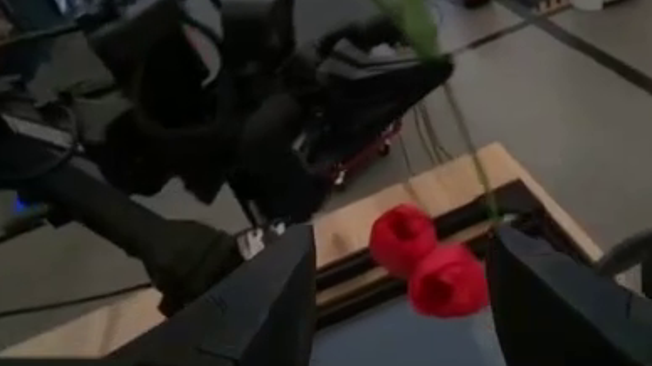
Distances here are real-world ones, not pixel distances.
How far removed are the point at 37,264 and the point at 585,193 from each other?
232.7 centimetres

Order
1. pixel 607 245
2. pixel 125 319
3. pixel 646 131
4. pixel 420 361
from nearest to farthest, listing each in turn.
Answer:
pixel 420 361 → pixel 125 319 → pixel 607 245 → pixel 646 131

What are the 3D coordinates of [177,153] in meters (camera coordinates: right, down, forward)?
(-0.101, -0.021, 0.380)

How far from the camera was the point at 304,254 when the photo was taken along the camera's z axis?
3.61 inches

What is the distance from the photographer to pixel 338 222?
737 mm

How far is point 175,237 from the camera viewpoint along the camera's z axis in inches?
21.36

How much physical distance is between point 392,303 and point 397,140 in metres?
1.695

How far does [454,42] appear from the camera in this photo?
281.2 centimetres

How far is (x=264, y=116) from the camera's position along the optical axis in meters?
0.321

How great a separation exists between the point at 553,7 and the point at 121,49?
286.6 centimetres

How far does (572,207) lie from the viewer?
1.729 metres

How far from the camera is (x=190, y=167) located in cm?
38.7

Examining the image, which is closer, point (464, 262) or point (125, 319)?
point (464, 262)

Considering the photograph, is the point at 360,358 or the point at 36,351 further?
the point at 36,351

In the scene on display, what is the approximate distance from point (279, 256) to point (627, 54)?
2563 millimetres

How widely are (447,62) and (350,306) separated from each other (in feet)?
1.183

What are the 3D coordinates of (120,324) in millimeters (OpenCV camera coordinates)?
(-266, 184, 733)

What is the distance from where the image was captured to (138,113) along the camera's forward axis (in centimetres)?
36.5

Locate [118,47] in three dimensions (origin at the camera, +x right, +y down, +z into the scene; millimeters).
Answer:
(-127, -84, 338)

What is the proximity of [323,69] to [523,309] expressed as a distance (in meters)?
0.260

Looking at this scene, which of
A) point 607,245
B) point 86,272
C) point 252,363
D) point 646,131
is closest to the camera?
point 252,363

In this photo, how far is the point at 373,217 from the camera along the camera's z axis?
72.1 cm

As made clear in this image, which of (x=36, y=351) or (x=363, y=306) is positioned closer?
(x=363, y=306)
